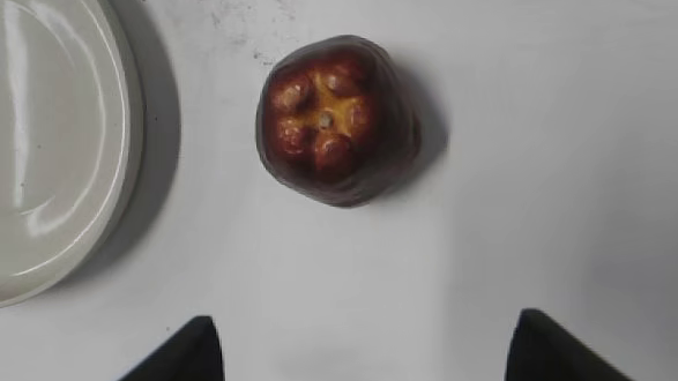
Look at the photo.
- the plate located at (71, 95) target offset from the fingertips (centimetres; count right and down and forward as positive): (-14.6, -2.1, 19.8)
